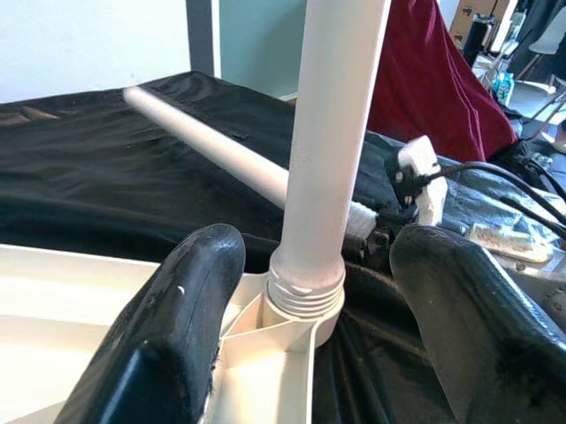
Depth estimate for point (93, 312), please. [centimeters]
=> 22.6 centimeters
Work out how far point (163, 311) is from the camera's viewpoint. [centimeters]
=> 6.1 centimeters
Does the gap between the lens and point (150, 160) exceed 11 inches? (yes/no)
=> yes
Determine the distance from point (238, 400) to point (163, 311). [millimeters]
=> 168 millimeters
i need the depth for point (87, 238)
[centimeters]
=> 29.2 centimeters
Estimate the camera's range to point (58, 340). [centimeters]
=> 20.9 centimeters
